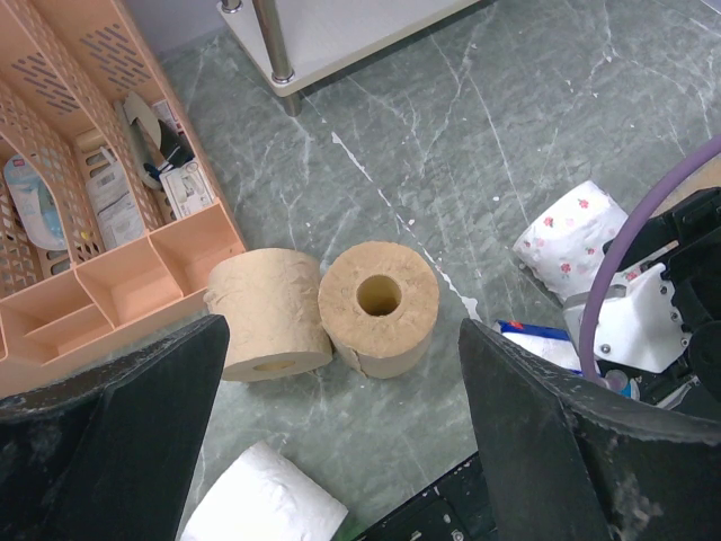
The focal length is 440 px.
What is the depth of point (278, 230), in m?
0.56
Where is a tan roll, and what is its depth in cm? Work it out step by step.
Pixel: (379, 290)
Endpoints: (366, 374), (388, 243)
Span in pixels = √((388 − 366)² + (374 − 243)²) = 133 px
Actual span ≈ 13.3 cm
Distance from the camera = focal length × actual span ÷ span in pixels = 440 × 13.3 ÷ 133 = 44.0 cm
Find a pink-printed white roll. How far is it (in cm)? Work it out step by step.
Pixel: (559, 247)
Endpoints: (539, 278), (614, 202)
Span in pixels = √((614 − 539)² + (278 − 202)²) = 107 px
Actual span ≈ 10.2 cm
Distance from the camera = focal length × actual span ÷ span in pixels = 440 × 10.2 ÷ 107 = 41.9 cm
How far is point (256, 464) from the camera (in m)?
0.37
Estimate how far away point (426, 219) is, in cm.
55.0
